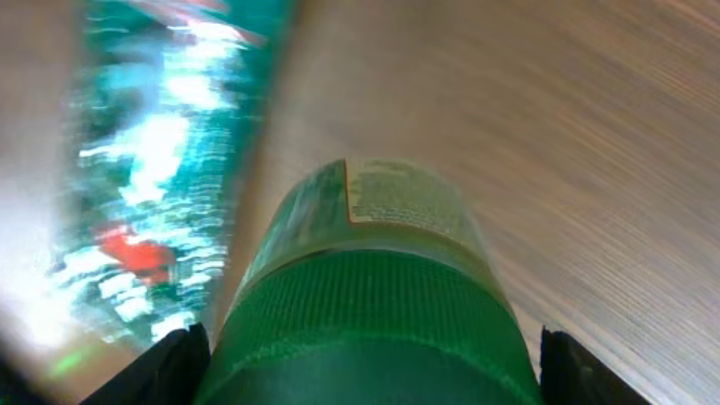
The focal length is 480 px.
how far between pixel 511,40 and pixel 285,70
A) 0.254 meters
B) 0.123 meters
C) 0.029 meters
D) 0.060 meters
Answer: B) 0.123 meters
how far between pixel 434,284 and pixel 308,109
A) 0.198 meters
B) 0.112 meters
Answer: A) 0.198 meters
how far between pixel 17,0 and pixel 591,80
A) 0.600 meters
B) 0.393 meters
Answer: B) 0.393 meters
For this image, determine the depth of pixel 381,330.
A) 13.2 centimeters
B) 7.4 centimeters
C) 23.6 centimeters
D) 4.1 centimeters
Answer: B) 7.4 centimeters
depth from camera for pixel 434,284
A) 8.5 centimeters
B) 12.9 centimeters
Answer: A) 8.5 centimeters
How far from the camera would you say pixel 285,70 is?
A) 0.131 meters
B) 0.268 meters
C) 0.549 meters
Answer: B) 0.268 meters
